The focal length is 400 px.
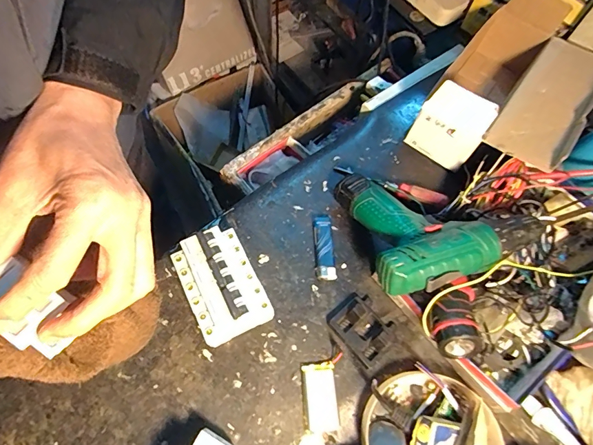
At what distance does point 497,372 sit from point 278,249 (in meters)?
0.289

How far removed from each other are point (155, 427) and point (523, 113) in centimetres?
56.7

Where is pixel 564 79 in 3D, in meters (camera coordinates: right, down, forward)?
(0.356, -0.190, 0.536)

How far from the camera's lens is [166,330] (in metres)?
0.455

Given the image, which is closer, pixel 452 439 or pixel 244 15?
pixel 452 439

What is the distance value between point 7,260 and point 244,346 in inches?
10.62

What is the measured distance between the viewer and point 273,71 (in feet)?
3.908

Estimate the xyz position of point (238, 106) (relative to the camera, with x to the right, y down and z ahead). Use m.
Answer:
(-0.186, -0.373, 1.271)

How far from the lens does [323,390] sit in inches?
17.12

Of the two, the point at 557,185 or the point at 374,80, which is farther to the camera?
the point at 374,80

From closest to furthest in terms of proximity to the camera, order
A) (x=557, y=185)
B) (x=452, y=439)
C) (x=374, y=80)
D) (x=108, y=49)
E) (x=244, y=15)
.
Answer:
1. (x=108, y=49)
2. (x=452, y=439)
3. (x=557, y=185)
4. (x=374, y=80)
5. (x=244, y=15)

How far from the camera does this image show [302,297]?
479 mm

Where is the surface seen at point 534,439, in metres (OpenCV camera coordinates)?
(0.257, 0.236, 0.436)

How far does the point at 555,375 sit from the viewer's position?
42.7cm

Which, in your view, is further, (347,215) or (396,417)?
(347,215)

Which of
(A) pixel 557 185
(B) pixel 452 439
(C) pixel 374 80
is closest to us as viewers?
(B) pixel 452 439

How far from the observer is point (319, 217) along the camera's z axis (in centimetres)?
51.6

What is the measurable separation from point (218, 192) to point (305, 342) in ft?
2.324

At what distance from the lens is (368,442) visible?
0.396m

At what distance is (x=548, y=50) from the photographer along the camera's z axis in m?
0.560

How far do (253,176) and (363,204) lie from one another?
23.1 cm

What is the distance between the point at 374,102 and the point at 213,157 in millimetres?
743

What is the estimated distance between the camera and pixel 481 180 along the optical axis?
0.479 m
